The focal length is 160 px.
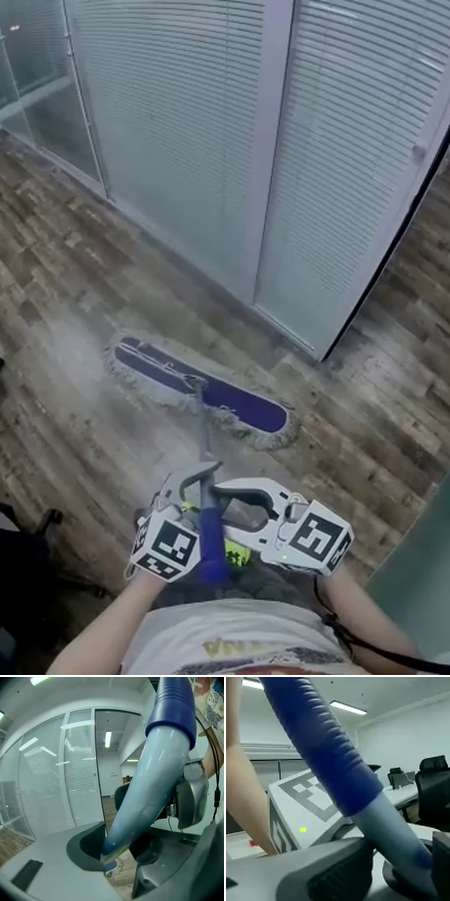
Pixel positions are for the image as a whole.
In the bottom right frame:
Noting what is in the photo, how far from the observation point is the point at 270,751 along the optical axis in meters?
4.489

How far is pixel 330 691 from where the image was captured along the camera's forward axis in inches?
160.27

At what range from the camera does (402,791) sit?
7.568 ft

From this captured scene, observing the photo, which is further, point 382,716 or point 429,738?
point 382,716

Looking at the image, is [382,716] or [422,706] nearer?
[422,706]

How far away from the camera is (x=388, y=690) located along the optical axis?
398.5 cm

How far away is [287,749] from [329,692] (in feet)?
6.288

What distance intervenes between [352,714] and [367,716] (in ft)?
1.717

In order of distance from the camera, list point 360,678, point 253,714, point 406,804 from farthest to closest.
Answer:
1. point 253,714
2. point 360,678
3. point 406,804

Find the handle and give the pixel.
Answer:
[392,841]

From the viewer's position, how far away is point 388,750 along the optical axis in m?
4.917

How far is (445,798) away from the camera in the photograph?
4.966 feet

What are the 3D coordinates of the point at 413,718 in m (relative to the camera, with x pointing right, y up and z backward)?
(2.076, 2.030, -4.087)

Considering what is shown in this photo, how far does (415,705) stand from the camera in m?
3.826

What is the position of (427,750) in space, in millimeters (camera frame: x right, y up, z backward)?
(2415, 1011, -3983)

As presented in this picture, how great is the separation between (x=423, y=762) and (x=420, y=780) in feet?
0.710

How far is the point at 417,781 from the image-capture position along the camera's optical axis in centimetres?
180.5

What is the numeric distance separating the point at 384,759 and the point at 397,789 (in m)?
2.640
